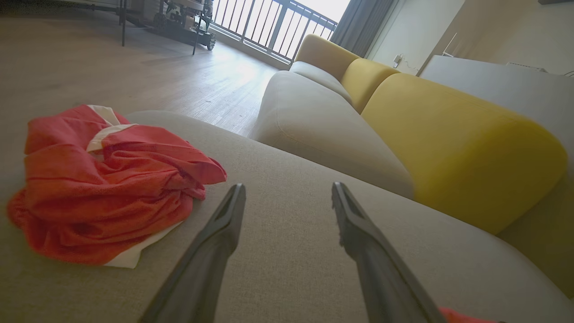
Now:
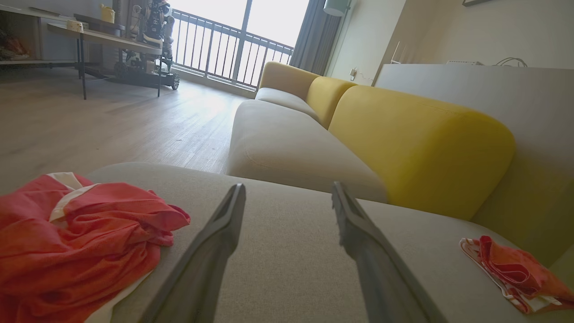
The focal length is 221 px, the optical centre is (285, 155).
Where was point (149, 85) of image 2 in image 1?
[185, 42]
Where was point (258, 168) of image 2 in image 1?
[287, 140]
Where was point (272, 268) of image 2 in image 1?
[301, 242]
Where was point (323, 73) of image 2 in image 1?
[365, 55]
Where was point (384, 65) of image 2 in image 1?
[435, 56]
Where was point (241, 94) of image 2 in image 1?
[274, 65]
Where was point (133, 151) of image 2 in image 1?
[165, 104]
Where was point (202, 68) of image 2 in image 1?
[240, 32]
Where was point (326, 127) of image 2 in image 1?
[359, 112]
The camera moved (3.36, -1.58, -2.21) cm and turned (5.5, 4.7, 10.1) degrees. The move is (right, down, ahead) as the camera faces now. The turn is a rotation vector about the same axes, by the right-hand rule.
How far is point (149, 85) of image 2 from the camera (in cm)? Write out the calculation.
Same point in image 1: (185, 42)
Lens distortion: small
Without the rotation = (185, 42) rotated by (-5.5, -4.7, -10.1) degrees = (150, 84)
Parallax in x = 150 - 149 = 1 px, too small to triangulate
Estimated depth ≈ 221.9 cm
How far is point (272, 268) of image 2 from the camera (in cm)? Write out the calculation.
Same point in image 1: (301, 242)
Lens distortion: small
Without the rotation = (301, 242) rotated by (-5.5, -4.7, -10.1) degrees = (301, 264)
Parallax in x = 301 - 272 = 29 px
Pixels from centre = 301 - 285 = 16 px
Depth = (focal length * move right - pixels from centre * move ahead) / parallax = (221 * 3.36 - 16 * (-2.21)) / 29 = (742.56 - (-35.36)) / 29 = 777.92 / 29 = 26.8 cm
